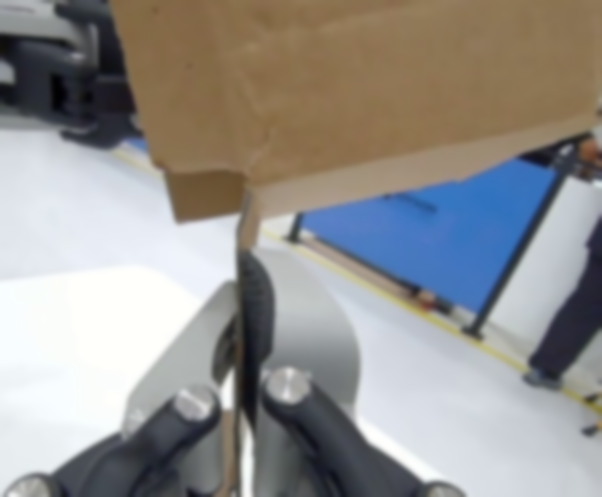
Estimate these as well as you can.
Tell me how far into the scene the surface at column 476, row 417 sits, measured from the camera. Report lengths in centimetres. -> 188
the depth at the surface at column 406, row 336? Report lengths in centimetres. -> 237
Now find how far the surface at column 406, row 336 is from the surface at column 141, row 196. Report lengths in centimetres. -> 197
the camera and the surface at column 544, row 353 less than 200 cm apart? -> No.
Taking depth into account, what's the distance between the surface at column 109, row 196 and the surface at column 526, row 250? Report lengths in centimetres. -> 259
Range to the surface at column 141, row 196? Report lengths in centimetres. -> 300
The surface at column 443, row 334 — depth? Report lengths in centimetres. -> 259
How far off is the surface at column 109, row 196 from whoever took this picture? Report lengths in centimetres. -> 280
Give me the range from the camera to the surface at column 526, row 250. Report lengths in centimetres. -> 268
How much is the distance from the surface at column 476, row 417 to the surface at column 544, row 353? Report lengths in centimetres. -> 83
